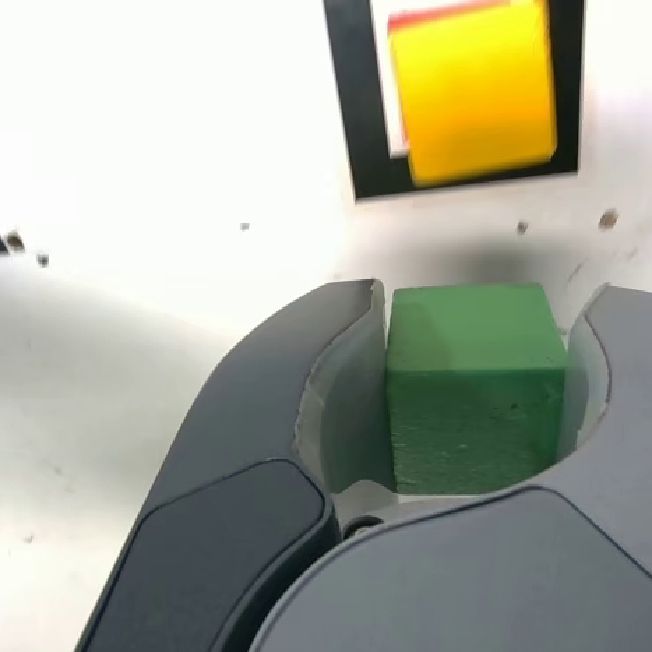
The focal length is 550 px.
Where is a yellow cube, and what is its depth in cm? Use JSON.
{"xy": [473, 70], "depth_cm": 14.3}
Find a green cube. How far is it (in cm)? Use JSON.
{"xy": [497, 398], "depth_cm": 11.8}
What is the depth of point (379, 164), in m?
0.234
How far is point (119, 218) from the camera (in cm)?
25.0
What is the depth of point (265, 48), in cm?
21.3
